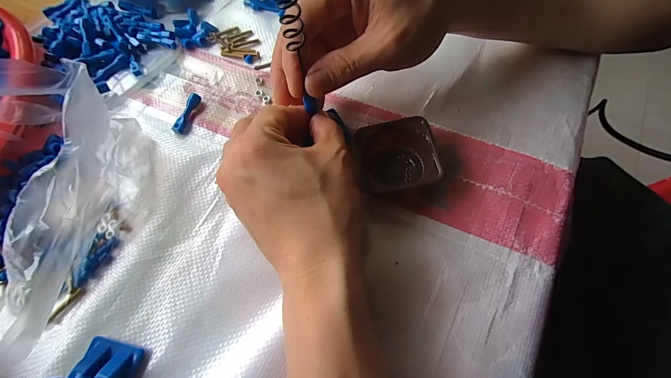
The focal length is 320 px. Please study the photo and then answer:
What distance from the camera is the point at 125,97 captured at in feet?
0.967

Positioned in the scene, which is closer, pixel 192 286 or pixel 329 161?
pixel 329 161

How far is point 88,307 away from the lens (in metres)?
0.215

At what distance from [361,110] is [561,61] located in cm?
17.7

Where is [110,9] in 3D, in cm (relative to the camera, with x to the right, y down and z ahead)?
(-22.9, -18.2, 32.8)

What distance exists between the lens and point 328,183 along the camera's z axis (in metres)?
0.173

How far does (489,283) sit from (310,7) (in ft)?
0.658

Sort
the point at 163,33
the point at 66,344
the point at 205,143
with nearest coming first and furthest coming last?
the point at 66,344 → the point at 205,143 → the point at 163,33

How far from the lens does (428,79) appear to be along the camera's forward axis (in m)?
0.279

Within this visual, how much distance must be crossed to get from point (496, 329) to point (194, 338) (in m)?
0.186

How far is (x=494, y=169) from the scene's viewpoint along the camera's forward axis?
0.235 meters

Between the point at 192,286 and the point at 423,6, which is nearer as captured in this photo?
the point at 423,6

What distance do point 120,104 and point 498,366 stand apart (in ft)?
1.163

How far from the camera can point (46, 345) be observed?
20.7 cm

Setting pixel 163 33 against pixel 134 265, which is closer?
pixel 134 265

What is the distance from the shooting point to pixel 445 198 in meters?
0.231

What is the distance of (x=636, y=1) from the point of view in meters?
0.233

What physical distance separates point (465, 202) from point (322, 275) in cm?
12.6

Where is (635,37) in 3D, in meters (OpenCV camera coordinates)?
(0.242, -0.122, 0.258)

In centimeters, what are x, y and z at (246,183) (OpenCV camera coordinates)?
(-4.7, -0.3, 16.9)

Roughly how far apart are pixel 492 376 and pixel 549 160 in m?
0.153

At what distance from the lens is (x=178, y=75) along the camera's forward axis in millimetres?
302

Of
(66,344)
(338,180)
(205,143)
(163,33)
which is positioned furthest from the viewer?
(163,33)
